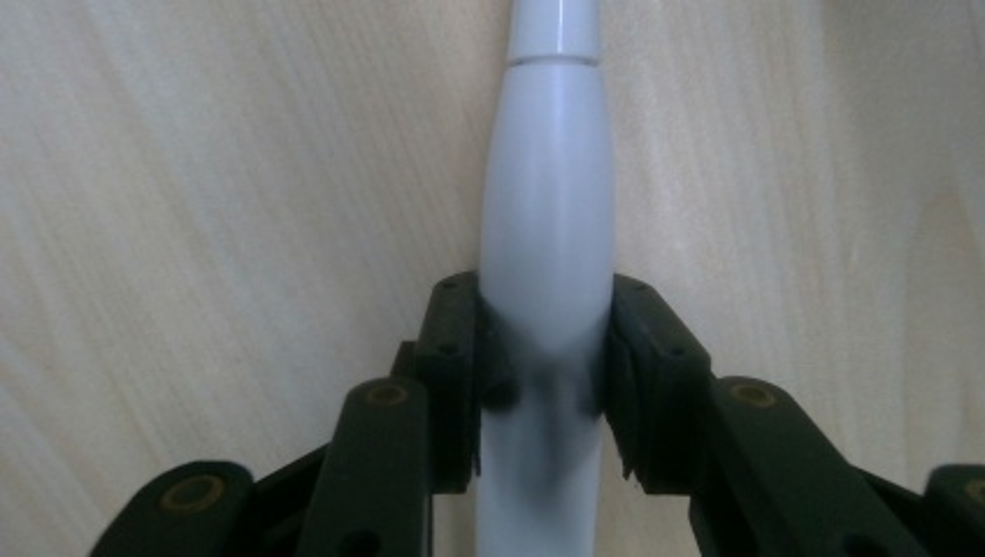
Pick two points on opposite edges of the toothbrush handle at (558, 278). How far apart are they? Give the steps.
Real size ≈ 2.2 cm
Opposite edges: (479, 277), (611, 279)
Apparent size = √((611 - 479)² + (279 - 277)²) = 132 px
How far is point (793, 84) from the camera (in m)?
0.10
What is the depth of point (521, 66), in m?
0.07
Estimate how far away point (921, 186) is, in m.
0.11
